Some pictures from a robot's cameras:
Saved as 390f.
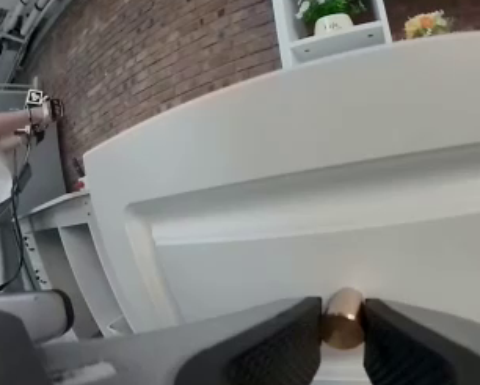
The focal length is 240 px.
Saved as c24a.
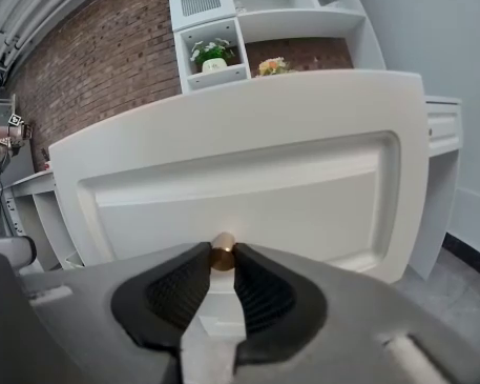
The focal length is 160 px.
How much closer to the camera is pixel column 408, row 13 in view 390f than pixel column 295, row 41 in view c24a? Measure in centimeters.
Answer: 11.9
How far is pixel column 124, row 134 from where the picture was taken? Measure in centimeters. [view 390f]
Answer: 15.1
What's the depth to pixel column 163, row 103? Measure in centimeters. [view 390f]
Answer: 127.2
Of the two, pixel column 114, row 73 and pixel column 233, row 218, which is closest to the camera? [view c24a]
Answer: pixel column 233, row 218
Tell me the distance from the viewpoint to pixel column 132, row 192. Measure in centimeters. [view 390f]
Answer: 15.5
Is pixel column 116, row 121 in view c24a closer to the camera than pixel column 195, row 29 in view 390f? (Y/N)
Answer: Y.
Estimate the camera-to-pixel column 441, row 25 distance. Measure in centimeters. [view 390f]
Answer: 37.0
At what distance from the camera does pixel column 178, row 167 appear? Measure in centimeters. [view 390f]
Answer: 13.2
